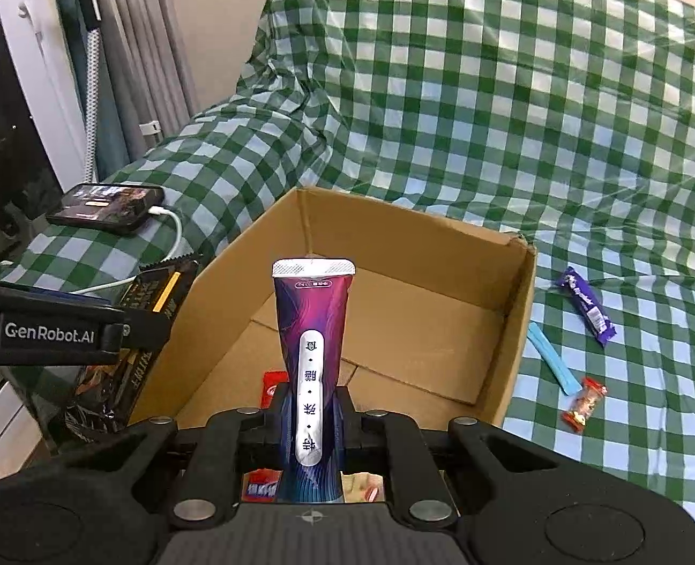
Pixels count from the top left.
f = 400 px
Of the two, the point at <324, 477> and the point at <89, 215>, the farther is the point at <89, 215>.
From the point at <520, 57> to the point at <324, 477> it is six hundred sixty-five millimetres.
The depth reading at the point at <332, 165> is six hundred seventy-two millimetres.
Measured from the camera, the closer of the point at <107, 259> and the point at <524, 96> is the point at <107, 259>.
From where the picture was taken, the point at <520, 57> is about five hundred thirty-three millimetres away.
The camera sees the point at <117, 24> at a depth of five hundred ninety-five millimetres.
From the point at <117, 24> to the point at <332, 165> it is five hundred fifty-three millimetres.
